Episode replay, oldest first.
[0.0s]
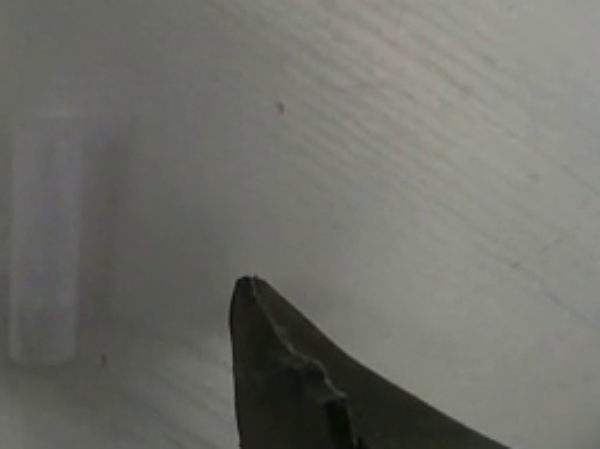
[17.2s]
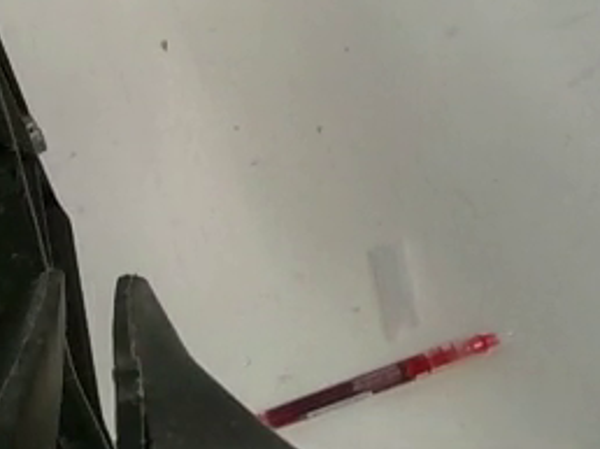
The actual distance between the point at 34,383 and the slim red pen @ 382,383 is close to 0.322 m.
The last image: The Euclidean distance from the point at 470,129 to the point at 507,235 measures 0.056 m.
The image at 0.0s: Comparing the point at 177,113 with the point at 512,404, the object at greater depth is the point at 512,404.
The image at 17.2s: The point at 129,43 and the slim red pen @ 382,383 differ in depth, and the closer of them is the slim red pen @ 382,383.
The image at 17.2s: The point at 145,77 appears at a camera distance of 0.495 m.
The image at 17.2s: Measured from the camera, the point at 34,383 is 0.100 m away.
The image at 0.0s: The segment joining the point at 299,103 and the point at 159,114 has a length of 0.023 m.
